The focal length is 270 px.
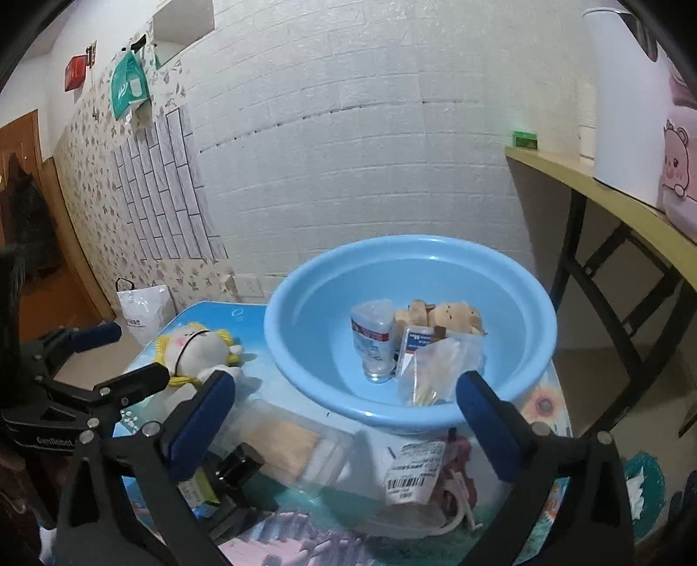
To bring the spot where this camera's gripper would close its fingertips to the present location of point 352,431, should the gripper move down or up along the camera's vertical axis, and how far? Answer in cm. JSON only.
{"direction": "down", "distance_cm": 8.6}

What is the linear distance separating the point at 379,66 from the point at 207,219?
2.386ft

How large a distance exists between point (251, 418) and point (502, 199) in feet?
2.247

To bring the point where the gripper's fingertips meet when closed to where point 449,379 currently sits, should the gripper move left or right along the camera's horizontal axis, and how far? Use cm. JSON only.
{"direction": "right", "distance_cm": 7.3}

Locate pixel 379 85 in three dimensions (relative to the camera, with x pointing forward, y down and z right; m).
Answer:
(0.479, -0.484, 0.077)

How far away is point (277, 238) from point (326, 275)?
552 millimetres

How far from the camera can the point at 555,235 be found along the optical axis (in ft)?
1.803

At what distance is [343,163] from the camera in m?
0.618

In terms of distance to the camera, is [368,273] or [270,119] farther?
[270,119]

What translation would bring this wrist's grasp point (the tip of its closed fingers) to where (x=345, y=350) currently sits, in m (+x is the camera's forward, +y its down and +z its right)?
(0.162, 0.026, -0.002)

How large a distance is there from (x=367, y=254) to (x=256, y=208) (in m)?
0.563

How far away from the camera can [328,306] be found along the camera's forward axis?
303mm

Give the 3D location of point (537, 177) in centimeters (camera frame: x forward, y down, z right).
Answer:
(48.9, -28.8, 47.3)

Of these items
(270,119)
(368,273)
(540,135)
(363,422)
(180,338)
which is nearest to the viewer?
(363,422)

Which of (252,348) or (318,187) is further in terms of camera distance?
(318,187)

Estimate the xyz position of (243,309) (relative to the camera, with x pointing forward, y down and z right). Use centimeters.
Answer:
(41.3, 2.5, -16.7)

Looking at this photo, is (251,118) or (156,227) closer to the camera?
(251,118)

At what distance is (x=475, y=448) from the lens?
17.9 cm

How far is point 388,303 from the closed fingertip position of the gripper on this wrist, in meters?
0.110

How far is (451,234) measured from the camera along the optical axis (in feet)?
2.135

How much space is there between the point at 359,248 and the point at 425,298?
10.2 centimetres

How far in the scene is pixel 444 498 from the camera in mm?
148

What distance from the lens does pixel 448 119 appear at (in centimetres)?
48.6

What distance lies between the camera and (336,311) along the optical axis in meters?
0.311

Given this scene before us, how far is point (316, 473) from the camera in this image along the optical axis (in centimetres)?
18.4

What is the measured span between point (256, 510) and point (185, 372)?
160 millimetres

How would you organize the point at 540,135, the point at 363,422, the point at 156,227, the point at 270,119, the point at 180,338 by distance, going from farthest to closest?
1. the point at 156,227
2. the point at 270,119
3. the point at 540,135
4. the point at 180,338
5. the point at 363,422
